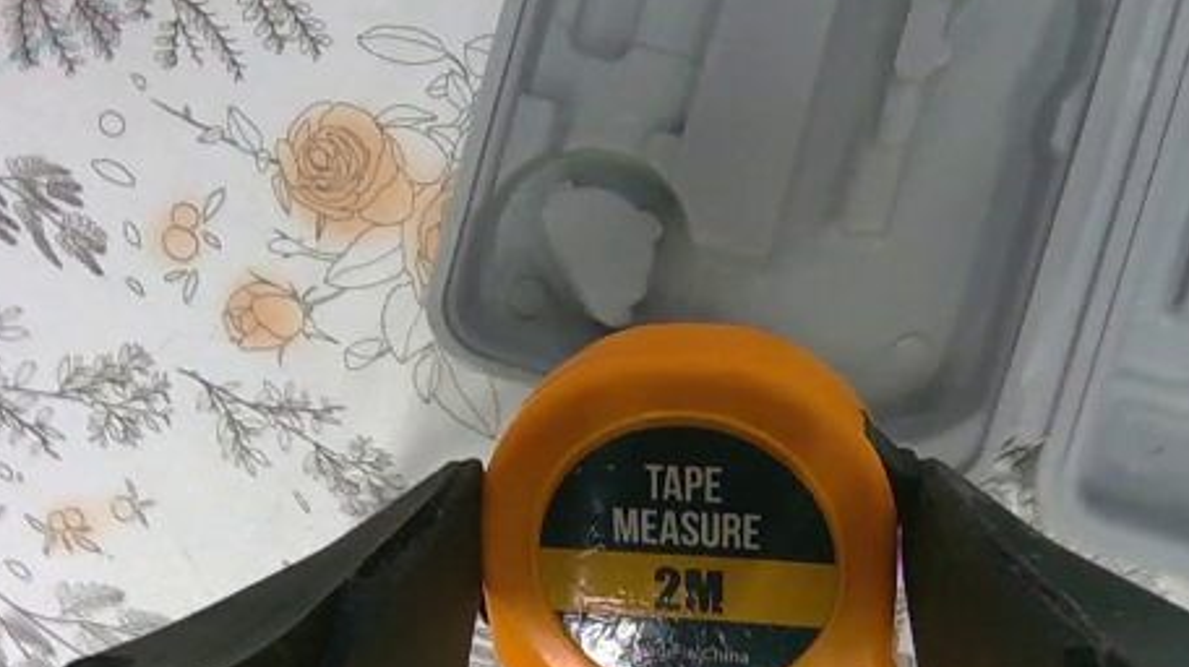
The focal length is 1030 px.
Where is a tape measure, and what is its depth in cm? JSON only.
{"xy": [692, 522], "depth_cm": 13.2}
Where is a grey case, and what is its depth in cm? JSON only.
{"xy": [1057, 71], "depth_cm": 21.2}
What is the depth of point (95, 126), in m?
0.236
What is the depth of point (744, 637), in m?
0.132
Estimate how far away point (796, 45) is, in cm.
20.9
